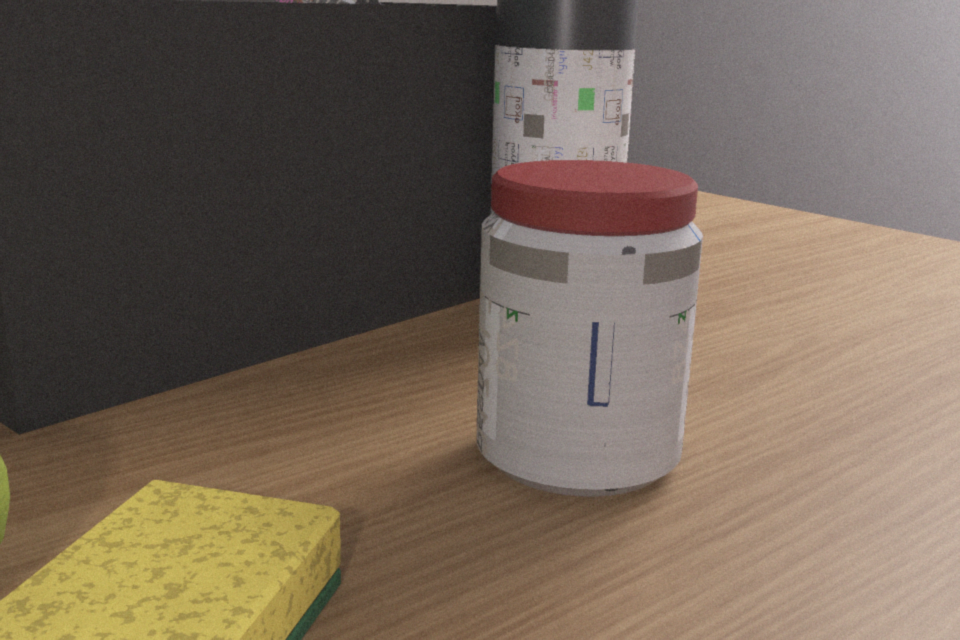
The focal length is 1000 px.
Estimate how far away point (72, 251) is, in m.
0.406
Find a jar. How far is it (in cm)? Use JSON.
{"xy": [586, 323], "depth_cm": 34.1}
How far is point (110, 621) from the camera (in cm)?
24.3
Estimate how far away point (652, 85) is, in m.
4.867
